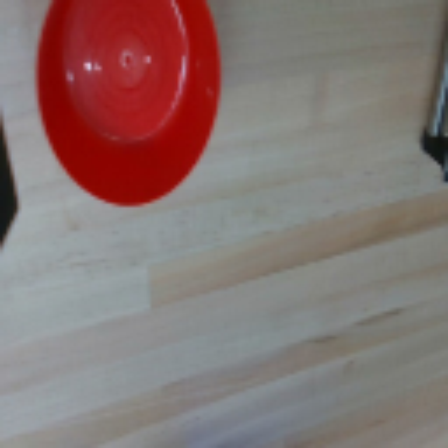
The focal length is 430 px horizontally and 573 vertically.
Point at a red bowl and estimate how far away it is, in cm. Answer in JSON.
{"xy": [127, 92], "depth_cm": 32.1}
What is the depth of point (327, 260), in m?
0.459
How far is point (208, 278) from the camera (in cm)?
41.0
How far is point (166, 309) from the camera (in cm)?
40.4
